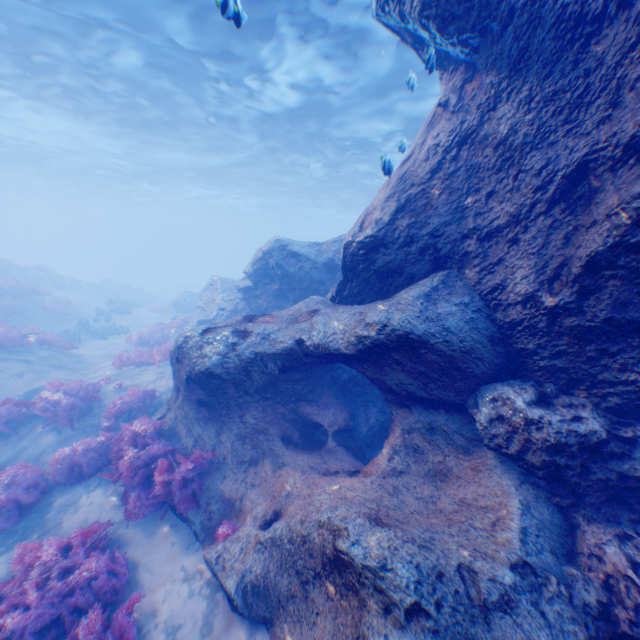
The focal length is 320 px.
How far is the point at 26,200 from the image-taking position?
5750 centimetres

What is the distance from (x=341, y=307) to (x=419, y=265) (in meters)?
1.84

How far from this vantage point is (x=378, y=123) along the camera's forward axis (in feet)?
59.5

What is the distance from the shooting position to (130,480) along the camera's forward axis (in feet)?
22.1

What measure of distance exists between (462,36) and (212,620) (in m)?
9.09

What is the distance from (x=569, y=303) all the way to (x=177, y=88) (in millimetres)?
19583

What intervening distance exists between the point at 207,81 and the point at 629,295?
18.4 metres

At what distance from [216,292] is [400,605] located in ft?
49.4

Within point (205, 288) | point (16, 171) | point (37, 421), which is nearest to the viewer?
point (37, 421)

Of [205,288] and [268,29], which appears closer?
[268,29]

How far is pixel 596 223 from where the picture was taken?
3.77m

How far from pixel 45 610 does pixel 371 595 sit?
4830 mm

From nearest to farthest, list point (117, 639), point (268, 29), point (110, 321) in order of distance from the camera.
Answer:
point (117, 639) < point (268, 29) < point (110, 321)

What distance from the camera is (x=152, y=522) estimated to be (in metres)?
6.16

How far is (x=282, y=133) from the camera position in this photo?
20484 mm

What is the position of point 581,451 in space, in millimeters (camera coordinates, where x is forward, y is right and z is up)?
(3898, 3186, -1602)

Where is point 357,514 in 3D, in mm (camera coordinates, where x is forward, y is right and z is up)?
(4285, 502, -2605)

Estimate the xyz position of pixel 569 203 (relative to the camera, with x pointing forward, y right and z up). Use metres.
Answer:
(4.12, 3.21, 1.50)

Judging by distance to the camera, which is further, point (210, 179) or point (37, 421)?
point (210, 179)

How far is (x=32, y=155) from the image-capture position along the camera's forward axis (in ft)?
97.1

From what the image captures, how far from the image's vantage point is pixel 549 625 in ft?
10.5

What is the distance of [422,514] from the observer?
445 centimetres

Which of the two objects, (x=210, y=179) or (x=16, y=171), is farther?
(x=16, y=171)
